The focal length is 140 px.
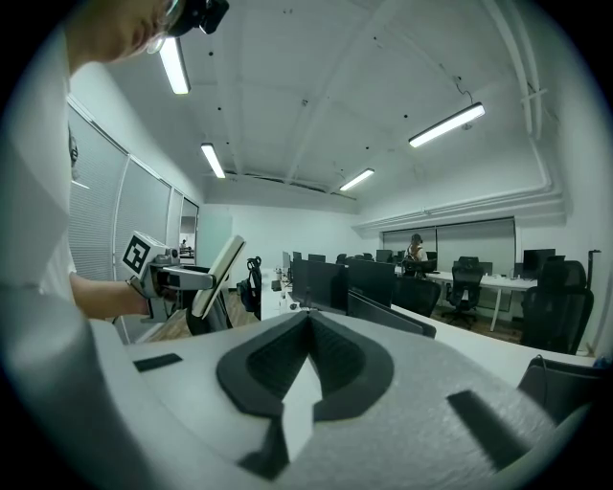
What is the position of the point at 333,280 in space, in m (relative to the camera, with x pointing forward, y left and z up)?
(0.871, -0.163, -0.252)

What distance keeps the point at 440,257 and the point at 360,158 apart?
3099mm

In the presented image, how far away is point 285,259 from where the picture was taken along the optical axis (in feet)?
8.98

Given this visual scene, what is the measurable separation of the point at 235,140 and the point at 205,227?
241.3 centimetres

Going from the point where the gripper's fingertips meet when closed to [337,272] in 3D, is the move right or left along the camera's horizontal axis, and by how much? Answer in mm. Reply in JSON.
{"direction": "right", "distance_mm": 188}

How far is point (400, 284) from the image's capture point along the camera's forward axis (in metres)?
1.32

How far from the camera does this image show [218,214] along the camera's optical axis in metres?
3.71

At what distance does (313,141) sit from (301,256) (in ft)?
8.09

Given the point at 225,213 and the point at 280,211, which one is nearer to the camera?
the point at 225,213

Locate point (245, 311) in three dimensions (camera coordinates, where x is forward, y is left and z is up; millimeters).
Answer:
(2670, 1273, -1467)

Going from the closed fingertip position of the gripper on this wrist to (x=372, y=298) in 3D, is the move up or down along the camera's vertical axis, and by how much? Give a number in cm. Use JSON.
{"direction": "down", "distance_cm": 36.6}

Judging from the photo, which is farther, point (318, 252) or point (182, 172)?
point (318, 252)

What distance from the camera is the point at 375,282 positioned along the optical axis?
37.07 inches

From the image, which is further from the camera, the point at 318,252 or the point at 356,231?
the point at 356,231

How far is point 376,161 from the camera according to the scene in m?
3.12

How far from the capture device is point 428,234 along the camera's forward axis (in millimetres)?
3037

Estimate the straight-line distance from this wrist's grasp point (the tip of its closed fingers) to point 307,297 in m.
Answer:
1.07

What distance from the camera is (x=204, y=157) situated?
2920 mm

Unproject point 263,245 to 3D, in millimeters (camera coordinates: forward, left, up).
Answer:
(4228, 1310, -150)

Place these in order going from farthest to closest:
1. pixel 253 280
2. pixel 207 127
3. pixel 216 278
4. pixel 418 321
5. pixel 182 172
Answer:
pixel 182 172, pixel 207 127, pixel 253 280, pixel 418 321, pixel 216 278

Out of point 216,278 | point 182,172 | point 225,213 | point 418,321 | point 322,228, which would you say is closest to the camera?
point 216,278

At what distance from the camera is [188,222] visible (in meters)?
2.98

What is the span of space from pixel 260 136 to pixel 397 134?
283.0cm

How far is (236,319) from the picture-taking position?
7.610 ft

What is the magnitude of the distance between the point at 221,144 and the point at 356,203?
4.88 meters

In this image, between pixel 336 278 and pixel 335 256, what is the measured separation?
413.4 cm

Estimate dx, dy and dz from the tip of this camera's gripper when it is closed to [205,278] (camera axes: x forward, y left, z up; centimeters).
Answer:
(9.0, 15.4, -0.6)
